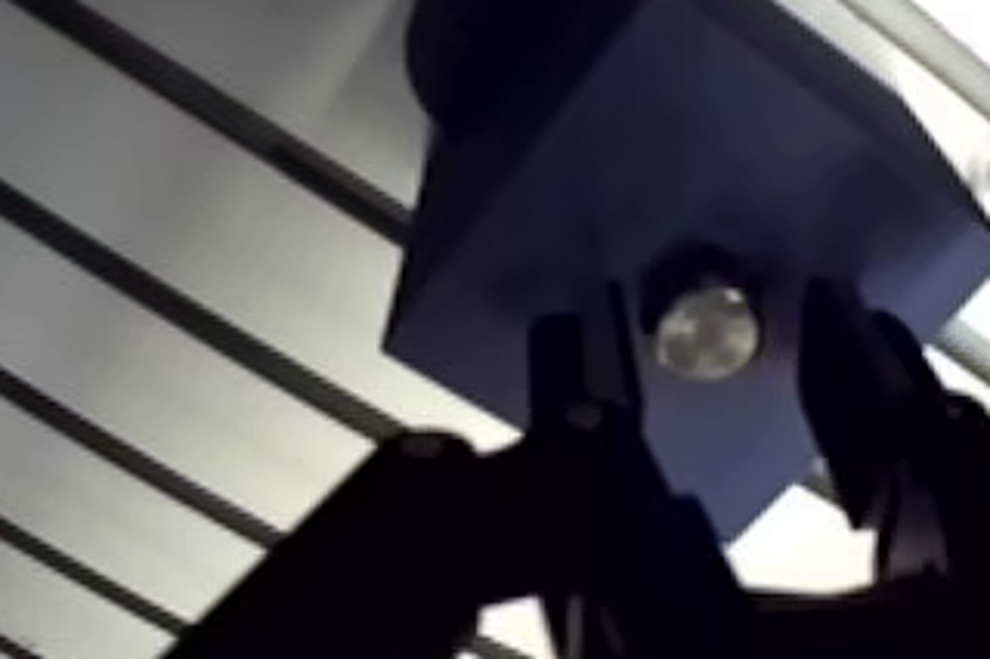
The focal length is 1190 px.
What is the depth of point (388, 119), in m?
0.250
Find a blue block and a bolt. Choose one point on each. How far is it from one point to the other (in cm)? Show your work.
Blue block: at (672, 190), depth ~ 17.6 cm
Bolt: at (703, 329), depth ~ 17.8 cm
Gap in the image plane ~ 2.2 cm
Depth gap = 17.8 - 17.6 = 0.2 cm
Total distance = sqrt(gap in the image plane**2 + depth gap**2) = sqrt(2.2**2 + 0.2**2) = 2.2 cm
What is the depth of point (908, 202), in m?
0.176
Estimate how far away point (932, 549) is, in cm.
11.1
